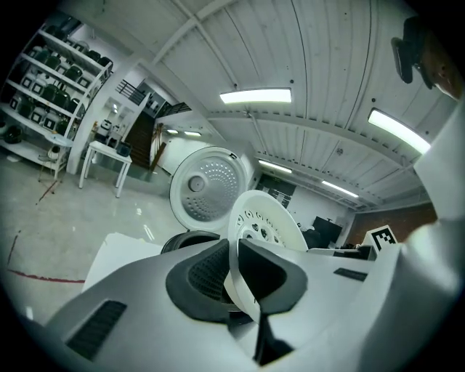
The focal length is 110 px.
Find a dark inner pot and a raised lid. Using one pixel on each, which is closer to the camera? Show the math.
Dark inner pot: at (188, 240), depth ≈ 26.1 cm
Raised lid: at (211, 189), depth ≈ 32.8 cm
Depths: 26.1 < 32.8
Answer: dark inner pot
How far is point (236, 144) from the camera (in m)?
3.737
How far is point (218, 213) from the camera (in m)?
0.364
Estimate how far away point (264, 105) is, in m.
1.845
